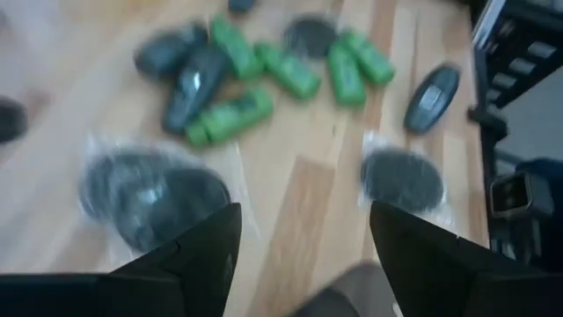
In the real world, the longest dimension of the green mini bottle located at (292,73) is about 9.6 cm.
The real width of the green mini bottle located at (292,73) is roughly 3.8 cm.
